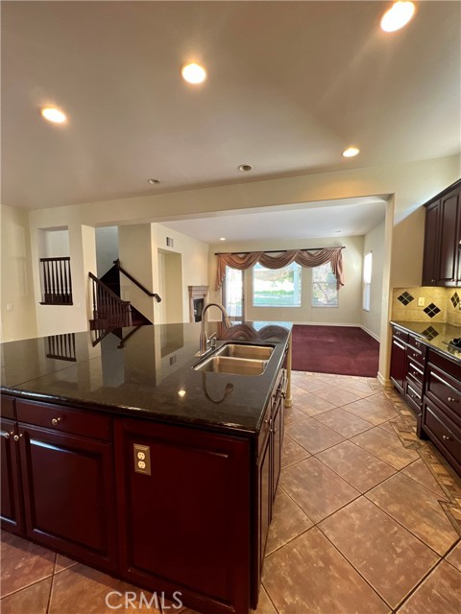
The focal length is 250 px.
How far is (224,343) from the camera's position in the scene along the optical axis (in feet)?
6.25

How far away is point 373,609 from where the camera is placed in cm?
104

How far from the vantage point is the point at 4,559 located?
124 cm

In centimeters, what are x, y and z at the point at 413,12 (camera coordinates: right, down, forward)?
(97, -156, 132)

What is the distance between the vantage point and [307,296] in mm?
8133

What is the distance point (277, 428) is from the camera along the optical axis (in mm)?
1436

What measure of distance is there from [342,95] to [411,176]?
1.69 metres

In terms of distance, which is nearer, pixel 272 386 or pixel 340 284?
pixel 272 386

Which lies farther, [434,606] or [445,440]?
[445,440]

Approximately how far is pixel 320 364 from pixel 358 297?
4.30 m

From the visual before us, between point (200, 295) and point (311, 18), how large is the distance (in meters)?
6.52

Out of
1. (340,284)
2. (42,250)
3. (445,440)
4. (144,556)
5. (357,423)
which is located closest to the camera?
(144,556)

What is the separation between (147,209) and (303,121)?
2696 mm

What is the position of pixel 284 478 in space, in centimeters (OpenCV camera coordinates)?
(39, 122, 178)

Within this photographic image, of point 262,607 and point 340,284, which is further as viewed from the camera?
point 340,284

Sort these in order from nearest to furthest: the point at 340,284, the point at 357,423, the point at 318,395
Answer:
the point at 357,423, the point at 318,395, the point at 340,284

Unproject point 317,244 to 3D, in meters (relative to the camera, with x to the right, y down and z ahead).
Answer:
(2.69, -1.95, 7.72)

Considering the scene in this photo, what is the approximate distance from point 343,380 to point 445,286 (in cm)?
169

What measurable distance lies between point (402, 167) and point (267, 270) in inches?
220

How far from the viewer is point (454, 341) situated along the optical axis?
2.07m

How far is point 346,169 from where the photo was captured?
10.2 ft

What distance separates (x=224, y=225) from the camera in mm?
6004

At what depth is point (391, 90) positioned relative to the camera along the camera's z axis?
6.05 feet
